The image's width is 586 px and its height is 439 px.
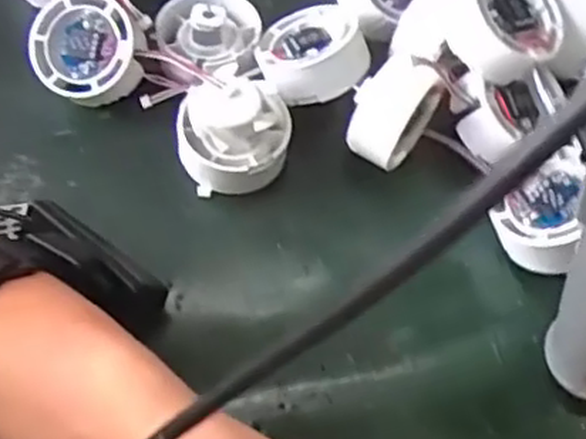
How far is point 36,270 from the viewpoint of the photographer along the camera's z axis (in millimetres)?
305

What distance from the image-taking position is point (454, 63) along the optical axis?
0.41m

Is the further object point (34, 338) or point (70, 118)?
point (70, 118)

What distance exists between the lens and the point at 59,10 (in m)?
0.41

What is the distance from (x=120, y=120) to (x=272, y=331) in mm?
140

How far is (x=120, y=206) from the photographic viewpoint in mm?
400

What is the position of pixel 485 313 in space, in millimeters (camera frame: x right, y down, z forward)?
(93, 46, 401)

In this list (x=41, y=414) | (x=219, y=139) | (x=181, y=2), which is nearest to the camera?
(x=41, y=414)

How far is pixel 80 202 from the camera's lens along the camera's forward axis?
1.315ft

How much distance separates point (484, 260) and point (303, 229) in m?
0.09

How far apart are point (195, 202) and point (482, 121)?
0.14m

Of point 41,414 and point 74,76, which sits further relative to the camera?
point 74,76

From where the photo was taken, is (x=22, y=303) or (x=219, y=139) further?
(x=219, y=139)

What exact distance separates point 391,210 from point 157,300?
0.413 feet

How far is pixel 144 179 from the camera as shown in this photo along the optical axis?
0.41 meters

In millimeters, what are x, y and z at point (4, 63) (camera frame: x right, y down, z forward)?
(-157, -85, 441)

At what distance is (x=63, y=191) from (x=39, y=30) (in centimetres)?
8.3

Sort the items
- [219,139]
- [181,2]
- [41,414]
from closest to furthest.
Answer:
[41,414] → [219,139] → [181,2]

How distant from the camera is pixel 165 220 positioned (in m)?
0.40

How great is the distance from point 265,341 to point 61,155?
5.50 inches

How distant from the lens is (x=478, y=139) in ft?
1.31

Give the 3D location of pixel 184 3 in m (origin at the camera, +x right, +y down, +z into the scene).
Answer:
(-0.059, -0.116, 0.439)

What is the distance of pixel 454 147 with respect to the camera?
422 mm
